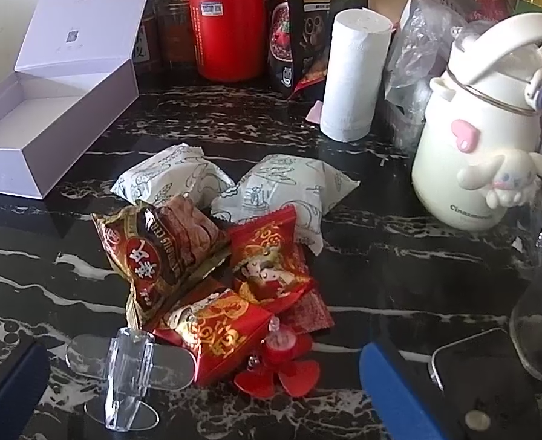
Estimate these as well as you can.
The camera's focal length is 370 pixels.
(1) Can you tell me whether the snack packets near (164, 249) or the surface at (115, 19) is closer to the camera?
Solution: the snack packets near (164, 249)
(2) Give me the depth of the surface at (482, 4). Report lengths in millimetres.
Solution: 388 mm
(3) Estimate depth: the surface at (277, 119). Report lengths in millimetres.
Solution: 421 mm
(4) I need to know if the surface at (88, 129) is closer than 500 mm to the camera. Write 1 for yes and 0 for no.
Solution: 1
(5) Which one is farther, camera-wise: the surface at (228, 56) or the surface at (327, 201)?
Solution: the surface at (228, 56)
